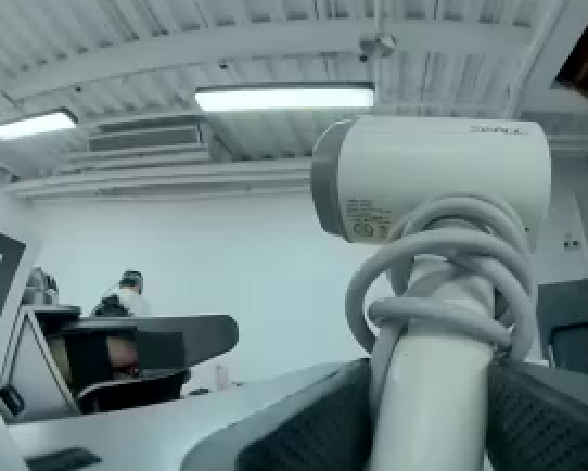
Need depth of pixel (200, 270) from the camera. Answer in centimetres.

330.9 centimetres

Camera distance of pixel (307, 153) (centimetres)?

332.9 centimetres

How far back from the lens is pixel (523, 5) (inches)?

52.0 inches

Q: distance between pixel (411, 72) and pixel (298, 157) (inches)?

61.4 inches

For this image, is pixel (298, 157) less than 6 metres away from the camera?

Yes

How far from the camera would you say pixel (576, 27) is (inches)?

44.0 inches

